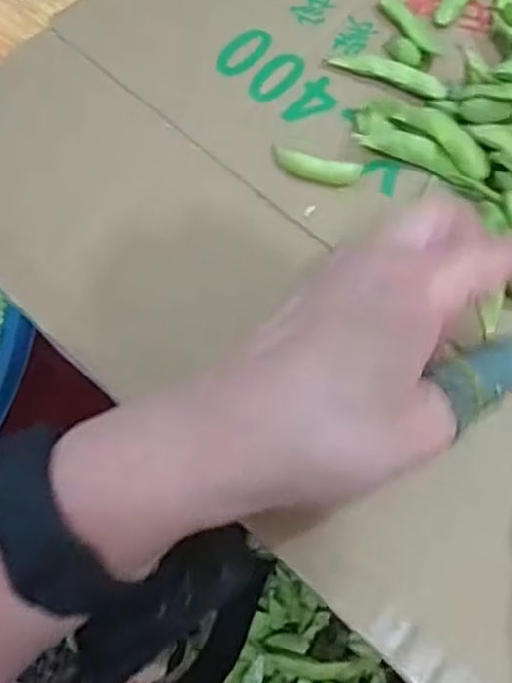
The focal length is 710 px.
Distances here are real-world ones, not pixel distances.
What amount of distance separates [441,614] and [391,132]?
20.9 cm

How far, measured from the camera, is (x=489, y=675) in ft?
0.919

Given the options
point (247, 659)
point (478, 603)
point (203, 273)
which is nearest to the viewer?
point (478, 603)

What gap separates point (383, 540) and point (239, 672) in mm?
244

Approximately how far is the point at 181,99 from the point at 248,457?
21.1 centimetres

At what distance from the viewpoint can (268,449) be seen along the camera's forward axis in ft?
0.714

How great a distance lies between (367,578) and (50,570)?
12.4 cm

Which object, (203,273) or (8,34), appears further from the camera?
(8,34)

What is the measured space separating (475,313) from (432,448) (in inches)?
1.84

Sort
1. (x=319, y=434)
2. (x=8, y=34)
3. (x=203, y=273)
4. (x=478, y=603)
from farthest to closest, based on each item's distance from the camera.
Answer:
(x=8, y=34)
(x=203, y=273)
(x=478, y=603)
(x=319, y=434)

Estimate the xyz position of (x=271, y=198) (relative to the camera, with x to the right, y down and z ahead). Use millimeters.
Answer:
(8, -70, 341)

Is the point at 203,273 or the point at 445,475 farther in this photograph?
the point at 203,273

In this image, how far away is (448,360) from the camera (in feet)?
0.778

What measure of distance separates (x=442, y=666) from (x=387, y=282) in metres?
0.153

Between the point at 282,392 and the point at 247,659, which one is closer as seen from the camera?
the point at 282,392

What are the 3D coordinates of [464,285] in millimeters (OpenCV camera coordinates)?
(69, -19, 233)

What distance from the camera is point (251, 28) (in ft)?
1.201

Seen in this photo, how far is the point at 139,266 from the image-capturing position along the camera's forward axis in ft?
1.079

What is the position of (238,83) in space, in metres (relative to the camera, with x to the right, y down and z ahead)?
(-0.009, -0.134, 0.358)

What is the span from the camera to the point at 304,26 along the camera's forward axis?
366 millimetres

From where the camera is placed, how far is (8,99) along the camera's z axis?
1.137ft

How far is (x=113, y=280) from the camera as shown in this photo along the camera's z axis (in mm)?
328

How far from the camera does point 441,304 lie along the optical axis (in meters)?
0.228
